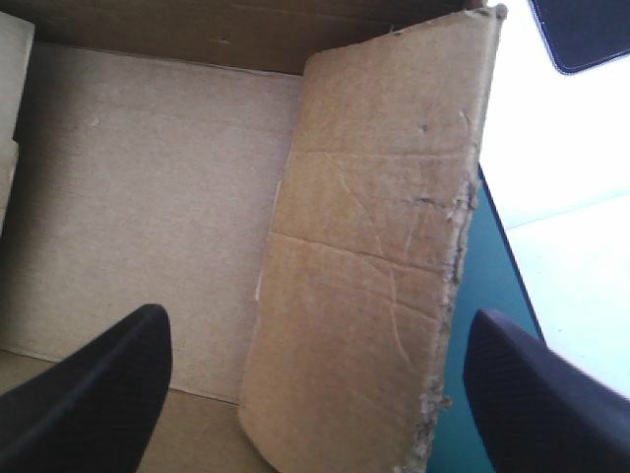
Query: What's the depth of pixel (493,442) in this frame (cm)? Answer in JSON.
Result: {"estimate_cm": 11}
Query: How far is pixel (60,343) located from pixel (46,437) (cm)? Answer in JSON.
Result: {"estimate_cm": 23}
Query: Tell me how far into the scene pixel (60,343) sits, measured from the camera. Answer in cm. Answer in JSON.
Result: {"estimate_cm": 27}
